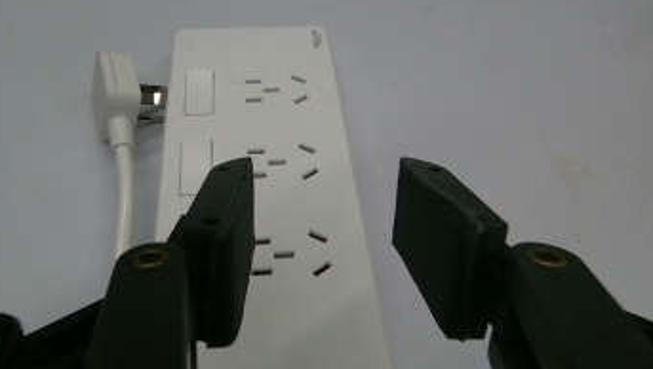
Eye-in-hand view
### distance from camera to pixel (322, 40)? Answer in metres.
0.230

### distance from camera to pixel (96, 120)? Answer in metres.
0.206

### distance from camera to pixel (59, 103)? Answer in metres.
0.221

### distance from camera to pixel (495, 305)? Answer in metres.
0.080

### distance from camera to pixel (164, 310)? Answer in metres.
0.060

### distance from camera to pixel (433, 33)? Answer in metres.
0.276

